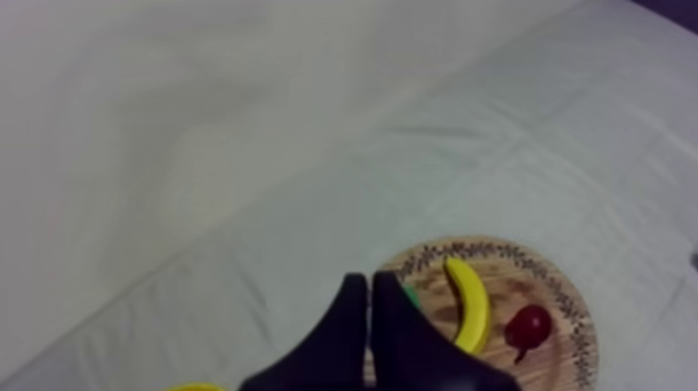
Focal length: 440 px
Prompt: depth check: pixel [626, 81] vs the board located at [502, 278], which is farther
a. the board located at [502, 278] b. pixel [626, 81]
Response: b

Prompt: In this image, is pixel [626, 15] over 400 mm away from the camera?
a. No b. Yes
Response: b

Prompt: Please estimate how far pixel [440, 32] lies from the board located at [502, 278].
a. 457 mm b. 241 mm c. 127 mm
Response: a

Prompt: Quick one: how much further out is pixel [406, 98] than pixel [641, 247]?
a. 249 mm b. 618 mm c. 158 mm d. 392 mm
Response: a

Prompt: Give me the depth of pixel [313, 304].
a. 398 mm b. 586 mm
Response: b

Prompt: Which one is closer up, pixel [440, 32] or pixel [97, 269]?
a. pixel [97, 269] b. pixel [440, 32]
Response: a

